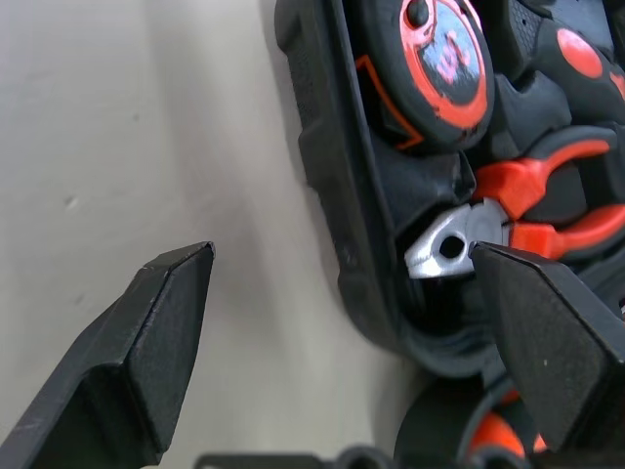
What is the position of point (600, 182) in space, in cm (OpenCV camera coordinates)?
(12.8, -2.3, 17.0)

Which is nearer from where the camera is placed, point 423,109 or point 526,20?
point 423,109

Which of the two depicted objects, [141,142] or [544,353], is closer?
[544,353]

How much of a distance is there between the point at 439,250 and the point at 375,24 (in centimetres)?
6.7

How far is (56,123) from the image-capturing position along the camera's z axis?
93mm

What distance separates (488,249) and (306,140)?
58 millimetres

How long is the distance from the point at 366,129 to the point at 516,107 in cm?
7.5

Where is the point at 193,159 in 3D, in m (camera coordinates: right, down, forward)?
(-0.034, -0.021, 0.109)

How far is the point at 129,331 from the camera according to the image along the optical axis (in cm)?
6.3

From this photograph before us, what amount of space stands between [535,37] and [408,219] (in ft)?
0.34

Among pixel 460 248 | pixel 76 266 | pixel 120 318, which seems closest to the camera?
pixel 120 318

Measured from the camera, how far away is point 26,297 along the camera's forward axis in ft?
0.28

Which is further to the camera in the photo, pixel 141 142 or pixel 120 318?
pixel 141 142

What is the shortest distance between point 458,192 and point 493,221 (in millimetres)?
19

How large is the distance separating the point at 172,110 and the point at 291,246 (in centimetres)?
5.3

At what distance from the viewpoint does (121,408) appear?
62 millimetres

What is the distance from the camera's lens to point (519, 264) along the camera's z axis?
0.08 meters

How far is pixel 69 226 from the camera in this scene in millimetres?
92

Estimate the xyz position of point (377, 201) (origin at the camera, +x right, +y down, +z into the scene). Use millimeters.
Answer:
(18, -9, 107)

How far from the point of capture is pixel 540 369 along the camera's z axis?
0.07m

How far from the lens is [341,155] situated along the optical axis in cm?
10.5

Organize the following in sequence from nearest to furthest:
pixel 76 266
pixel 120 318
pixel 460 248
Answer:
1. pixel 120 318
2. pixel 76 266
3. pixel 460 248

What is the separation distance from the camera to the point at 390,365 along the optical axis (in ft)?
0.45
